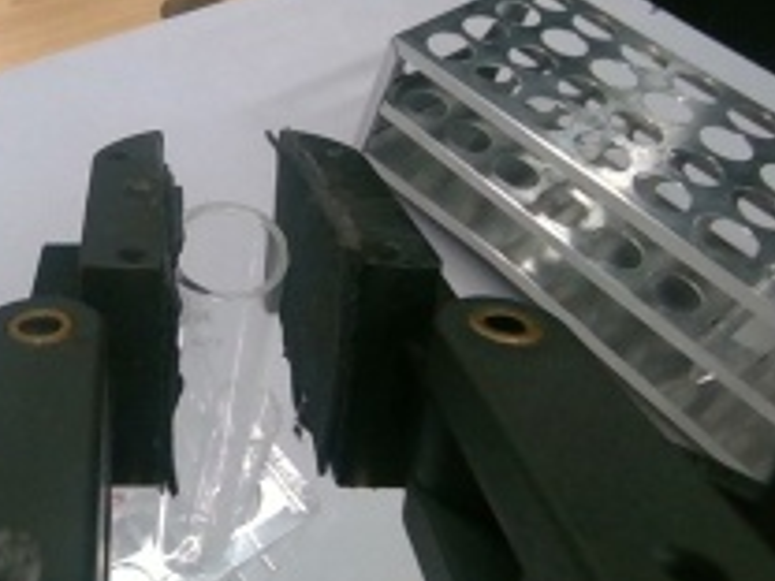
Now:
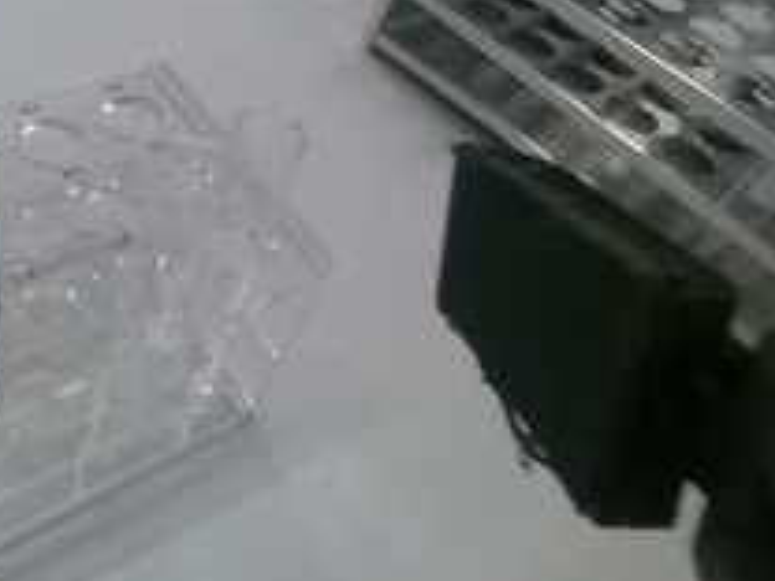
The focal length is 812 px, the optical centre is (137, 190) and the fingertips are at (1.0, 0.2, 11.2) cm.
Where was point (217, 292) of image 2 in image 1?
[226, 515]
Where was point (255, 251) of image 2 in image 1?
[250, 485]
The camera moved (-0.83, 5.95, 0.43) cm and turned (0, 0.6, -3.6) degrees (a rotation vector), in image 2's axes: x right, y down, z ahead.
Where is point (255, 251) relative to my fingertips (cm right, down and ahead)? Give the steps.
Same point in image 1: (250, 485)
Lens distortion: small
Without the rotation = (250, 485) rotated by (0, -0.6, 3.6) degrees = (223, 491)
Shift in y = 491 − 251 = 240 px
Pixels from centre = 491 − 190 = 301 px
Depth = (focal length × move down − pixels from centre × move ahead) / shift = (812 × 5.95 − 301 × 0.43) / 240 = (4831.4 − 129.43) / 240 = 4701.97 / 240 = 19.6 cm
Right of the camera = (x − centre x) × depth / focal length = (255 − 137) × 19.6 / 812 = 2.8 cm
Down from the camera = (y − centre y) × depth / focal length = (251 − 190) × 19.6 / 812 = 1.5 cm
Offset = (right, down, depth) − fingertips = (2.8, 1.5, 19.6) − (1.0, 0.2, 11.2) = (1.8, 1.3, 8.4) cm
If I closed now, would that point be between the fingertips? no
